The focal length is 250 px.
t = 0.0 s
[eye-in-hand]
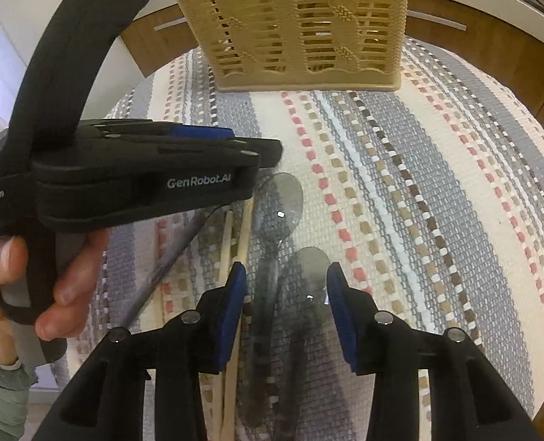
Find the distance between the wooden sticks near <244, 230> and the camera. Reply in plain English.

Roughly 6.4 inches from the viewpoint.

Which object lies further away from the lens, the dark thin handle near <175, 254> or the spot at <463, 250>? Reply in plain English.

The more distant is the dark thin handle near <175, 254>.

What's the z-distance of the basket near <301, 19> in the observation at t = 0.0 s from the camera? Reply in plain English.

5.5 inches.

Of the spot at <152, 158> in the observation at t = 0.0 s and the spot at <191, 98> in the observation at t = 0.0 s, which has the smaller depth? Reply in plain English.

Going with the spot at <152, 158> in the observation at t = 0.0 s.

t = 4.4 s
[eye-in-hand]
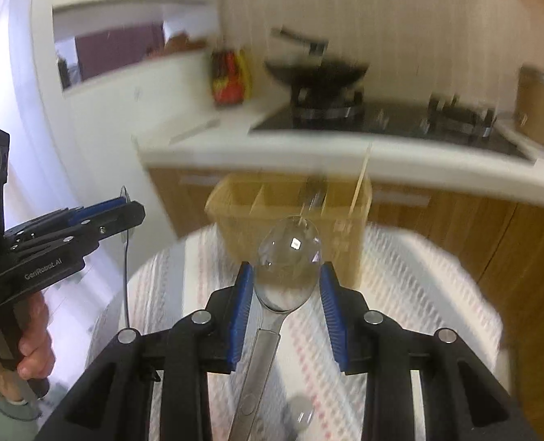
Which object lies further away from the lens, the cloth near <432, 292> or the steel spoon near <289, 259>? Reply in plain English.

The cloth, I'd say.

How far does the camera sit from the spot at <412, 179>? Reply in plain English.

16.1 inches, roughly.

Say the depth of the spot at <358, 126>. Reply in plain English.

It's roughly 21.0 inches from the lens.

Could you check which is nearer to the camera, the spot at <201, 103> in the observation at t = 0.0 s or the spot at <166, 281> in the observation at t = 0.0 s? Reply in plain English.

The closer one is the spot at <166, 281> in the observation at t = 0.0 s.

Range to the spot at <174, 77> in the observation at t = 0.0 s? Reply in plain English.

It's 10.8 inches away.

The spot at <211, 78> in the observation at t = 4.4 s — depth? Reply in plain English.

Maybe 34.1 inches.

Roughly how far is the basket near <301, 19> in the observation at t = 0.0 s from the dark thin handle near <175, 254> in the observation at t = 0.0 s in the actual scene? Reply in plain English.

roughly 7.7 inches

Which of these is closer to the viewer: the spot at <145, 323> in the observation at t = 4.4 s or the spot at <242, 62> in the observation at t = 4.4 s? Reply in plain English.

Looks like the spot at <145, 323> in the observation at t = 4.4 s.

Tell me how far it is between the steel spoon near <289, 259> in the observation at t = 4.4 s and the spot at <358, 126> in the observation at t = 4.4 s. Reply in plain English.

I'd say 20.0 inches.

